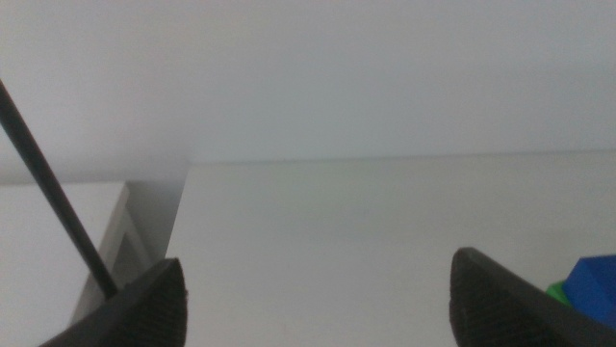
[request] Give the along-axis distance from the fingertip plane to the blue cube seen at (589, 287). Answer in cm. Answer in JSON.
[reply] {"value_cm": 25.1}
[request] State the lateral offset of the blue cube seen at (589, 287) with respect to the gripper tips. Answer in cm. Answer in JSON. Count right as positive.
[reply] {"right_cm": 26.6}
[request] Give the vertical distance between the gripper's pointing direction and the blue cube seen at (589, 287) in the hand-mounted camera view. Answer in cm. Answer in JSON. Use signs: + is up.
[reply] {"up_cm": -18.0}
